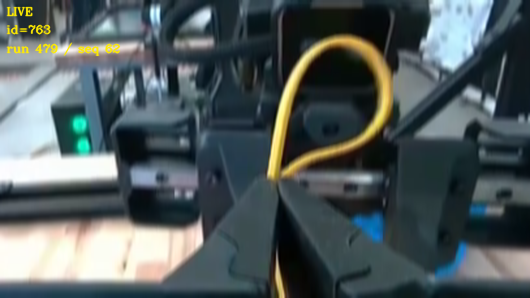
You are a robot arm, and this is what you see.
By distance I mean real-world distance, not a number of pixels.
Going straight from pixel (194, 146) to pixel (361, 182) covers 7.2 cm.
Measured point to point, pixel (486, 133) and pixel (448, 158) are 3.2 cm apart.
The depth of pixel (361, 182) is 17.5 cm.
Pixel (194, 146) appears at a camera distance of 18.4 cm.
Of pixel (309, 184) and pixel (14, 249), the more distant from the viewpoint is pixel (14, 249).
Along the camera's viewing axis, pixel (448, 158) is 15.8 cm out.
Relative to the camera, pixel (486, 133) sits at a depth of 17.7 cm.
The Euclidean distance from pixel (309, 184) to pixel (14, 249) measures 46.2 cm.
